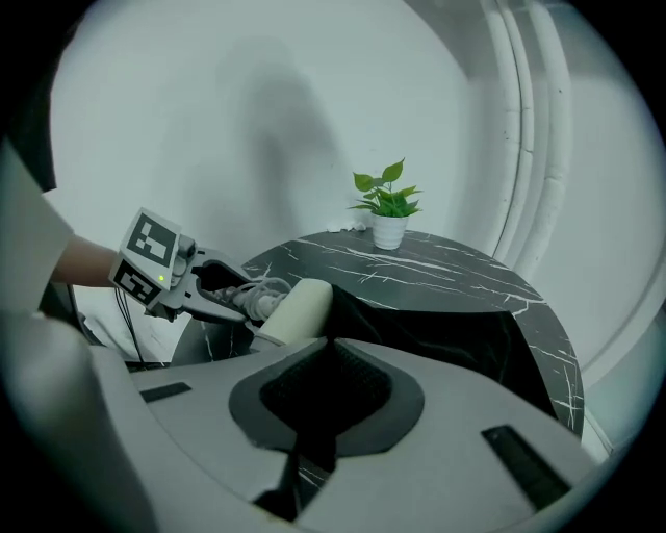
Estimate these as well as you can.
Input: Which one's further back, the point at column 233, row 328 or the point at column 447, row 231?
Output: The point at column 447, row 231
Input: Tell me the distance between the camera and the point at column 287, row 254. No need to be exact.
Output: Approx. 438 mm
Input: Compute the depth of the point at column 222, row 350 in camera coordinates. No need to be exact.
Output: Approx. 188 mm
